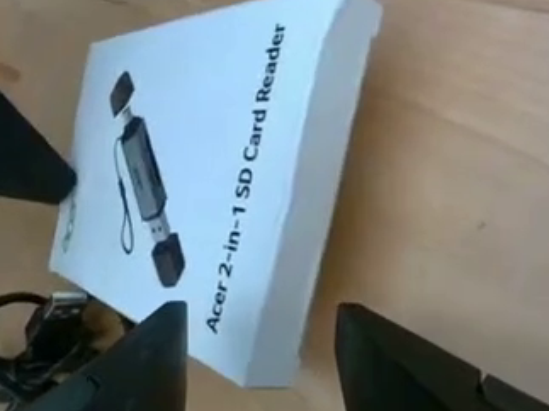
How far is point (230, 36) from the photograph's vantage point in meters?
0.125

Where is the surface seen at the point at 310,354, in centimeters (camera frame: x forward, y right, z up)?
(12.4, 0.8, -3.3)

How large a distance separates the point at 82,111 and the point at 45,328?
76 millimetres

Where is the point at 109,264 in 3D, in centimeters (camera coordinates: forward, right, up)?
(15.0, -4.7, -1.6)

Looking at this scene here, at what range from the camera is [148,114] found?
0.148 meters

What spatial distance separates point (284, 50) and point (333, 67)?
11 mm

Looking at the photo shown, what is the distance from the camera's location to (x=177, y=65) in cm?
14.0

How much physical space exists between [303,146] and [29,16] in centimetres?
21.4

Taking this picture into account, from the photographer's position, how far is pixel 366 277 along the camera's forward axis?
4.66 inches

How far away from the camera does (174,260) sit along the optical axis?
0.417 ft

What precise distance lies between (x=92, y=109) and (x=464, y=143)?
0.120 metres

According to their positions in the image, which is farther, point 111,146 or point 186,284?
point 111,146

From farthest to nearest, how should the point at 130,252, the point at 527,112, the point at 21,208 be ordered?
1. the point at 21,208
2. the point at 130,252
3. the point at 527,112

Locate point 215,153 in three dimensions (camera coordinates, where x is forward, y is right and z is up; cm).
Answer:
(12.2, -1.4, 1.1)

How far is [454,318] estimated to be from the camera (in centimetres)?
10.5

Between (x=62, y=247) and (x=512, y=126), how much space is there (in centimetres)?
14.1

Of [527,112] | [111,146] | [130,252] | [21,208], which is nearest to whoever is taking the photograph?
[527,112]

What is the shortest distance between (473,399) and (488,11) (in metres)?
0.075

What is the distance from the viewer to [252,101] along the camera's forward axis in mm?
115

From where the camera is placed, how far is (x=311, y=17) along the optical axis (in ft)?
0.351

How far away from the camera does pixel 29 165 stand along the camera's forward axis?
0.175 meters

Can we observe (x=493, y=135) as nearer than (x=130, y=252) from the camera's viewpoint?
Yes

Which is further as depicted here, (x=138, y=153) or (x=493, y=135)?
(x=138, y=153)
